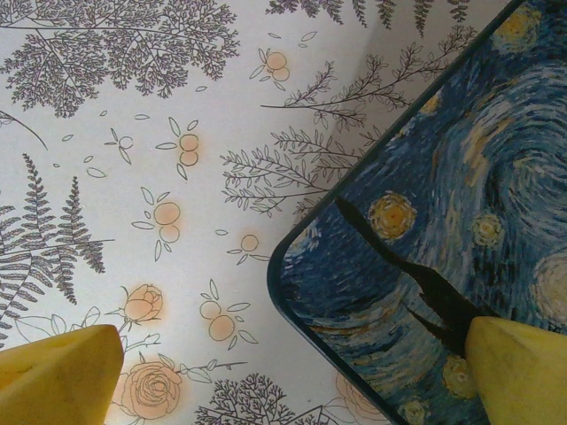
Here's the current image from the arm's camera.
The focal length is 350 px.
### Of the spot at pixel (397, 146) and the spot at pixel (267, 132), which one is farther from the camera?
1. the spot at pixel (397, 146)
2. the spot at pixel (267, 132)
2

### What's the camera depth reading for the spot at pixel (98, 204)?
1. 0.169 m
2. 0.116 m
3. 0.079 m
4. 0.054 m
1

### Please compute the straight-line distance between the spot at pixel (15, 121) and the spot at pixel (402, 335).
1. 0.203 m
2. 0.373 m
1

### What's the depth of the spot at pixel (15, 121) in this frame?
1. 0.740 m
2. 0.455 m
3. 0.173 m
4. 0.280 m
3

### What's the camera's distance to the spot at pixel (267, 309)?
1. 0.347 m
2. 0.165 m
2

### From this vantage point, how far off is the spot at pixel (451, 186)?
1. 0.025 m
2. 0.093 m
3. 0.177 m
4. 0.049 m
2

